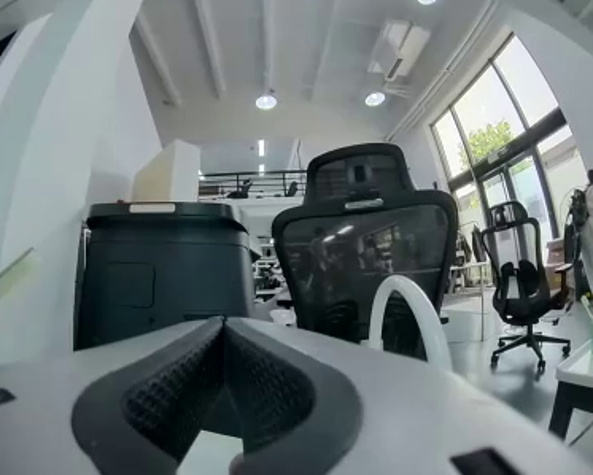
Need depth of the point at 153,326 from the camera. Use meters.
0.563

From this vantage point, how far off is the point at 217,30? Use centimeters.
382.1

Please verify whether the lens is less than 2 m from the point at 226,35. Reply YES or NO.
NO

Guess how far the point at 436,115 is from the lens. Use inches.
214.4

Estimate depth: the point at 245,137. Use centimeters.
574.7

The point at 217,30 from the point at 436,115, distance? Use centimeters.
555.2

